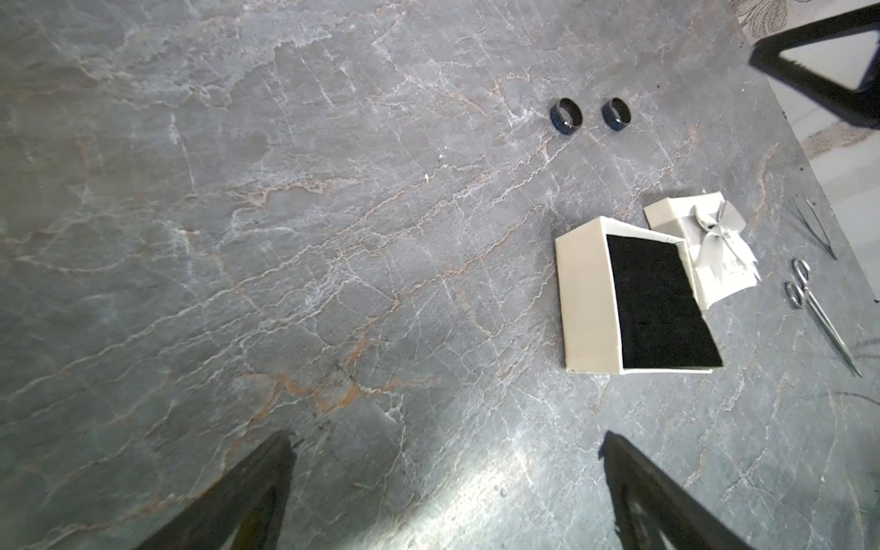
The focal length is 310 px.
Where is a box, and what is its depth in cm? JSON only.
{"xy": [588, 291], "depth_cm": 15.7}
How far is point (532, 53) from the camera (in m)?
0.216
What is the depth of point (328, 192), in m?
0.136
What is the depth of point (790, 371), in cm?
25.8
